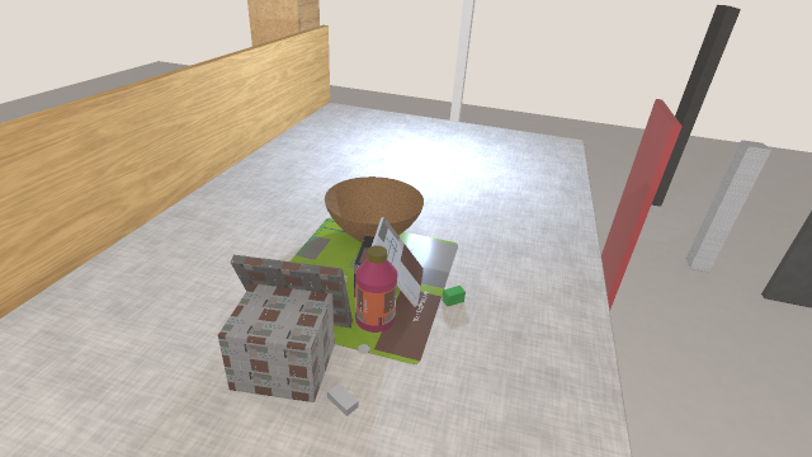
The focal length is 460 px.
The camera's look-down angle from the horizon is 32 degrees.
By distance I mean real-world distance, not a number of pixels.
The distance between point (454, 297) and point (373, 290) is 17.6 centimetres.
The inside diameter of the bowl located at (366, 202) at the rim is 20.4 centimetres.
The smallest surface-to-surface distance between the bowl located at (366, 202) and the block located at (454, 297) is 15.7 centimetres.
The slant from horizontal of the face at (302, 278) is 69 degrees.
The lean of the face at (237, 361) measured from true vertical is 0 degrees.
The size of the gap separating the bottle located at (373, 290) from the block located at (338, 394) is 12.1 centimetres.
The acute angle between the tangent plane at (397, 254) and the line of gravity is 38 degrees.
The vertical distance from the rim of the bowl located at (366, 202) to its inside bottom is 8.7 centimetres.
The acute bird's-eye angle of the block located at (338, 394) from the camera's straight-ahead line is 49 degrees.
